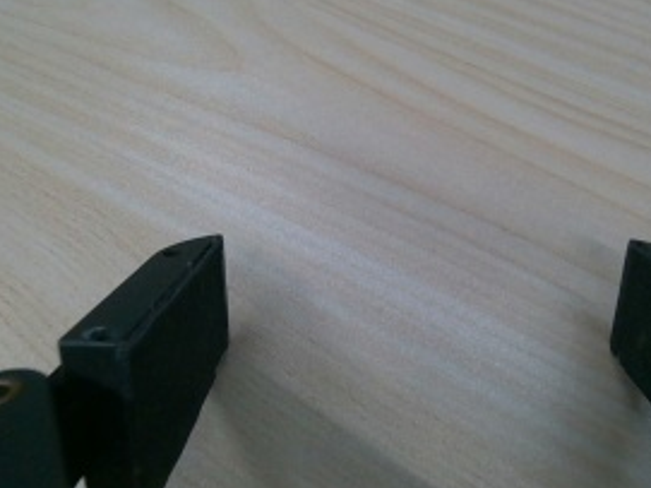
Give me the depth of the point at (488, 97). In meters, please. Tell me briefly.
Somewhere near 0.131 m.
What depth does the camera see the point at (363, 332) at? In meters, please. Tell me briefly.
0.105 m or so.
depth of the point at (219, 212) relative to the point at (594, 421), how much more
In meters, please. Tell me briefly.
by 0.027 m
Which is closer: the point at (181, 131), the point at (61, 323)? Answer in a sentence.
The point at (61, 323) is closer to the camera.
